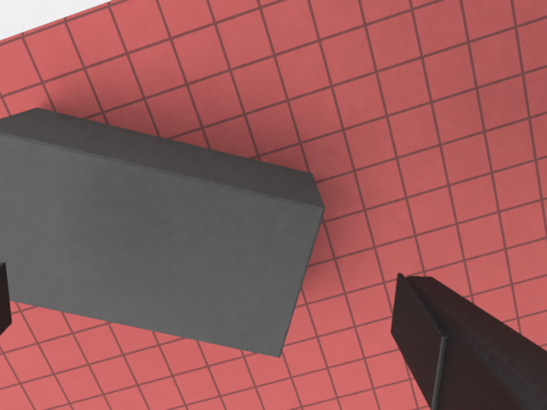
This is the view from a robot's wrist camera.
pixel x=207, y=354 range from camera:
21.3 centimetres
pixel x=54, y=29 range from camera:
17.0 centimetres
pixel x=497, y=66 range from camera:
17.8 centimetres
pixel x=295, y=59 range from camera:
17.6 centimetres
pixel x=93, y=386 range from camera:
21.7 centimetres
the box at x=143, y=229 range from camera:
14.9 centimetres
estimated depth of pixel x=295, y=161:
18.7 centimetres
